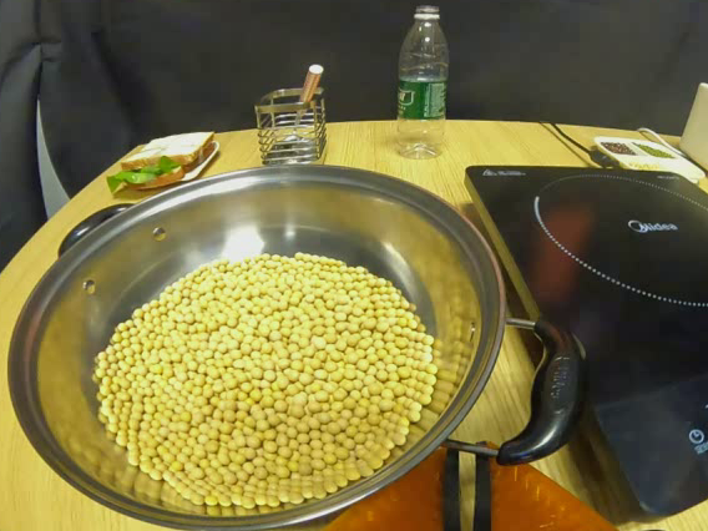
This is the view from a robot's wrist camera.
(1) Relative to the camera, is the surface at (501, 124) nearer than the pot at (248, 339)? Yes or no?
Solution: No
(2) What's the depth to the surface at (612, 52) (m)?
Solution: Approx. 0.578 m
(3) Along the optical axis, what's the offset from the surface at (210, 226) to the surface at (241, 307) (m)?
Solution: Approx. -0.042 m
